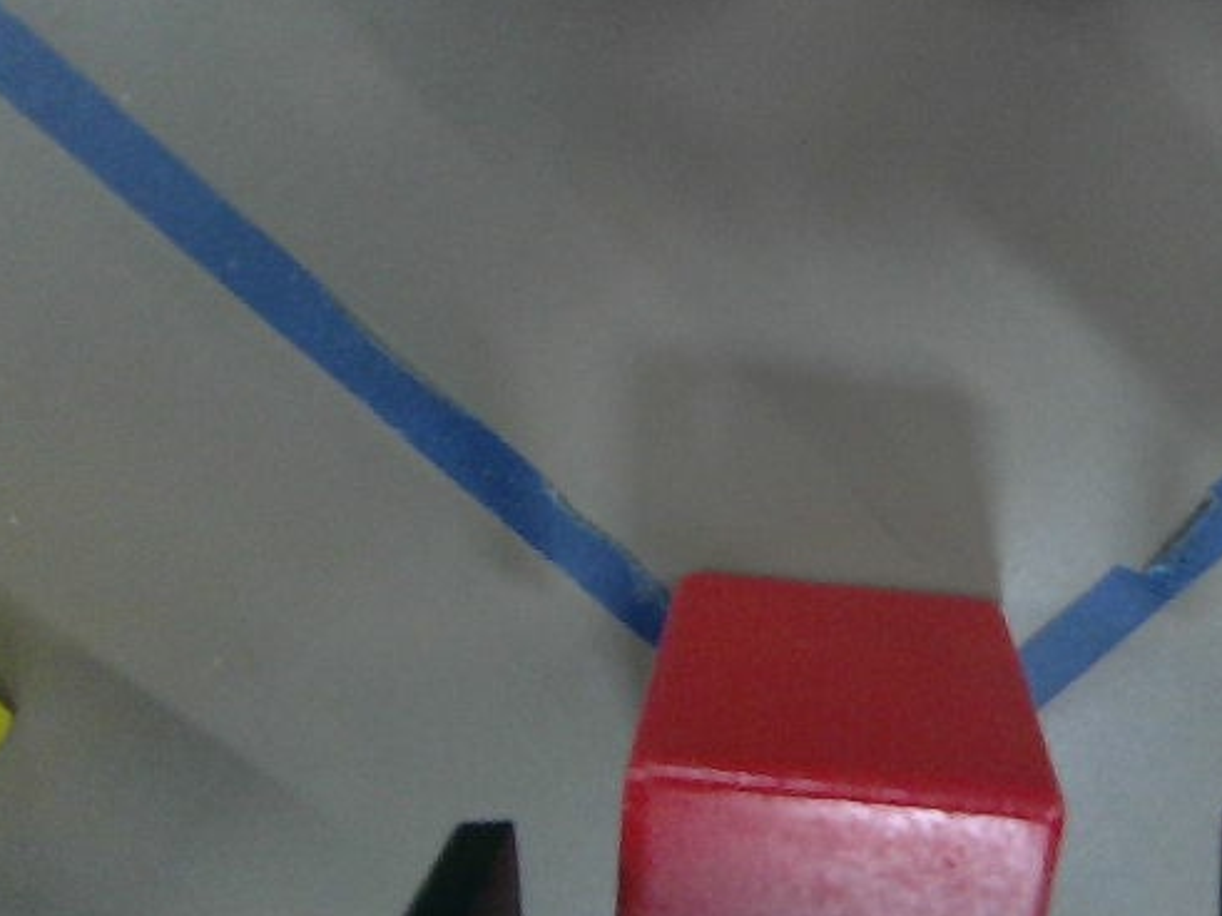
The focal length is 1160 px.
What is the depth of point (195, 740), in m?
0.186
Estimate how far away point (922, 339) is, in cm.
15.9
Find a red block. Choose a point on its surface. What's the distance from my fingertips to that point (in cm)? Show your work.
Where the fingertips would meet: pixel (861, 840), depth ≈ 16.0 cm
Red block: pixel (847, 810), depth ≈ 12.6 cm
Ahead = object depth - fingertip depth = 12.6 - 16.0 = -3.4 cm
Right of the fingertips ≈ -0.4 cm
Down from the fingertips ≈ -1.6 cm
Total distance = √(ahead² + right² + down²) = √((-3.4)² + (-0.4)² + (-1.6)²) = 3.8 cm
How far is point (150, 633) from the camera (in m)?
0.180
